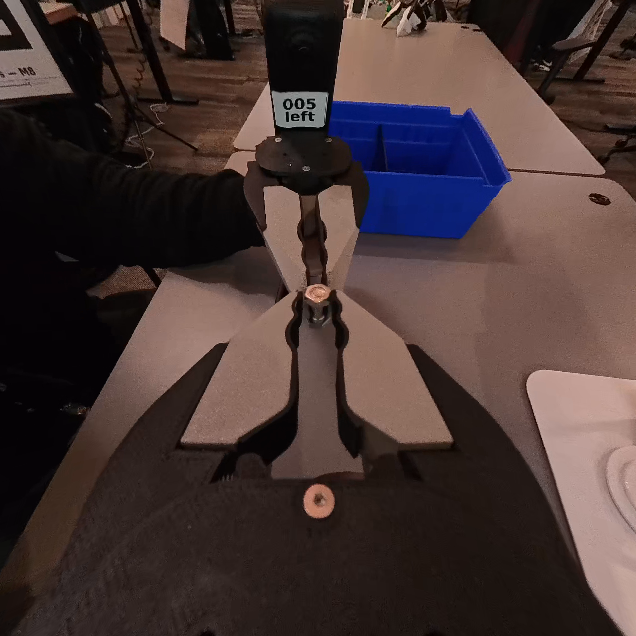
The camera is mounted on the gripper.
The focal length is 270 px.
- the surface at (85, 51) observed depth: 1366mm
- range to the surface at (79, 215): 320mm
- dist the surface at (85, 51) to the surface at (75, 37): 63mm
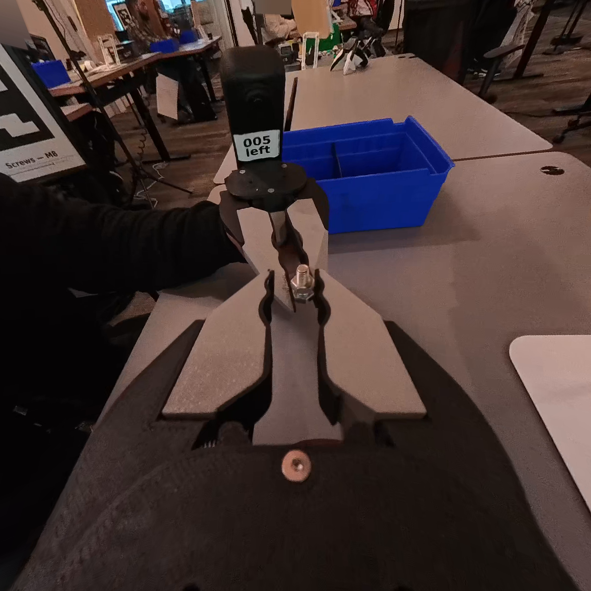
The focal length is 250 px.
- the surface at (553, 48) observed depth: 3803mm
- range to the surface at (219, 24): 4470mm
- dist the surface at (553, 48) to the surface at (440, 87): 5472mm
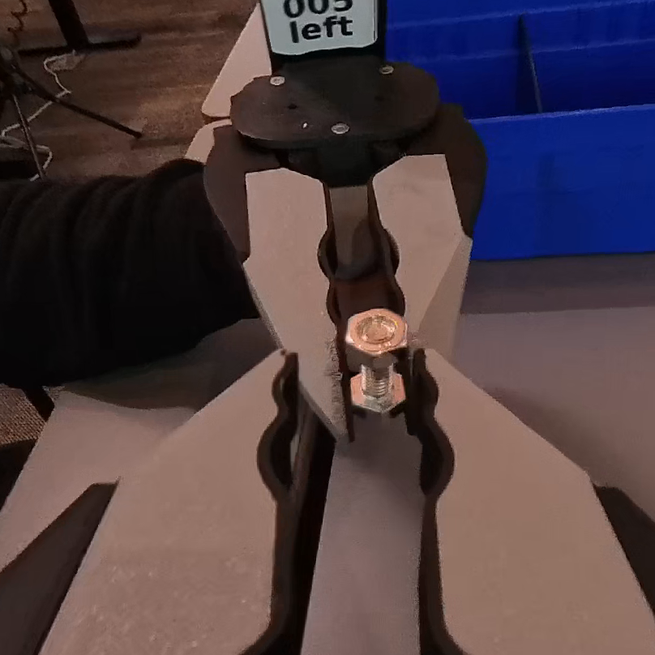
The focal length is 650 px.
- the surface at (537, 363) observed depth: 366mm
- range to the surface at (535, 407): 344mm
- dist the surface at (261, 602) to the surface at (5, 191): 401mm
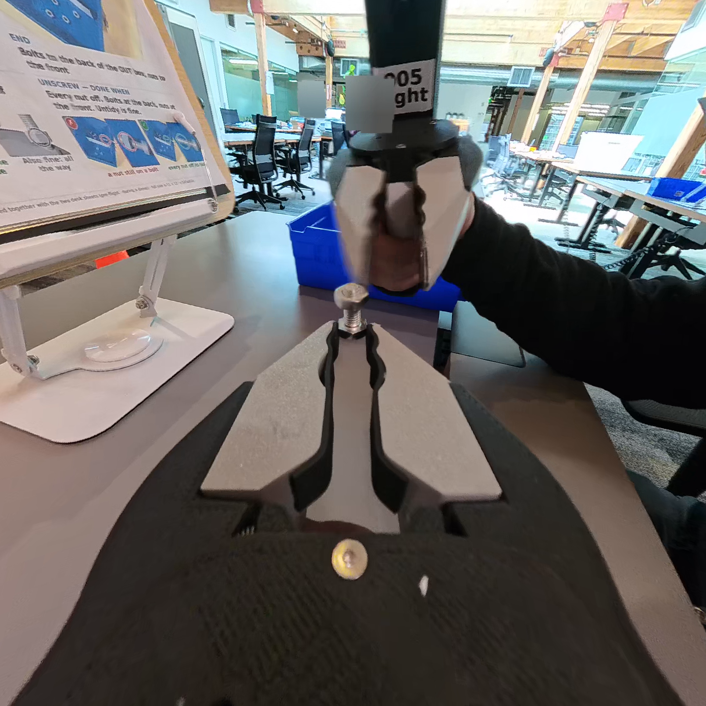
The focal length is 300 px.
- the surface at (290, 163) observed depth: 4180mm
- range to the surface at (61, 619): 164mm
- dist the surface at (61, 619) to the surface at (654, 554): 380mm
